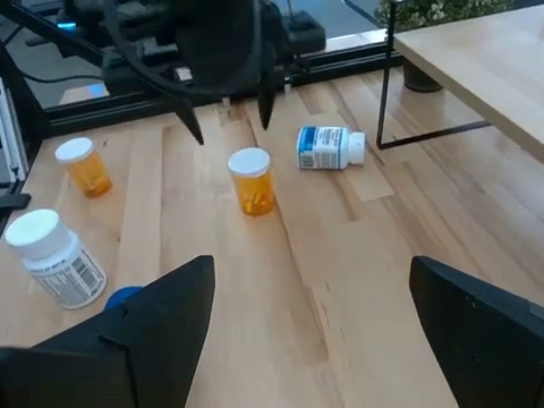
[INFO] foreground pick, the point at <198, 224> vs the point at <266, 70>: the point at <266, 70>
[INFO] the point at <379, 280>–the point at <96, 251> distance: 30.5 centimetres
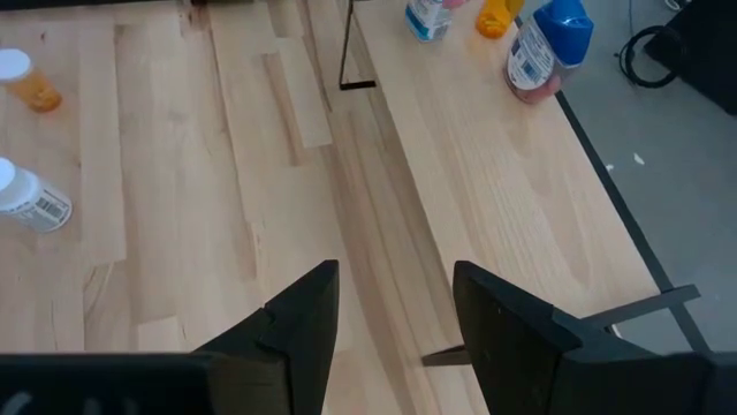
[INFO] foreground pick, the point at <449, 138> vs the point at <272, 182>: the point at <449, 138>
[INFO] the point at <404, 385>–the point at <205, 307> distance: 24.2 centimetres
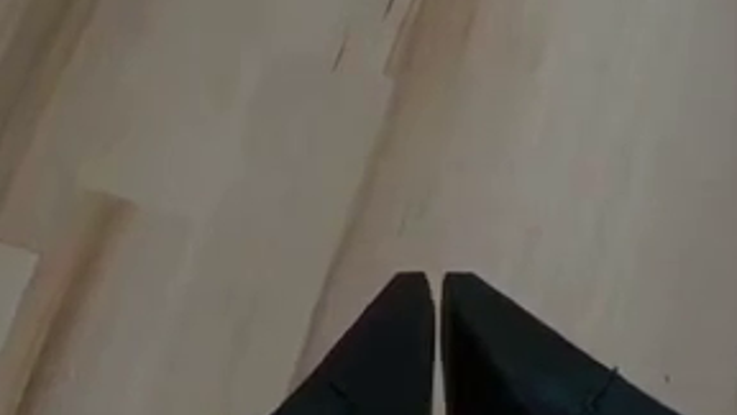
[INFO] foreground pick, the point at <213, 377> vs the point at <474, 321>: the point at <474, 321>
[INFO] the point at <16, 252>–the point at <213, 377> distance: 8.0 centimetres
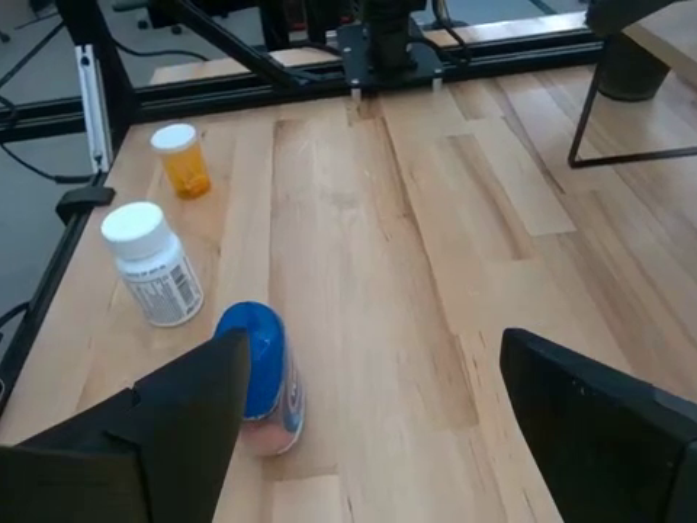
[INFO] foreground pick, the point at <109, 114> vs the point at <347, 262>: the point at <347, 262>
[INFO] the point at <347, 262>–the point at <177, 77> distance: 48.9 centimetres
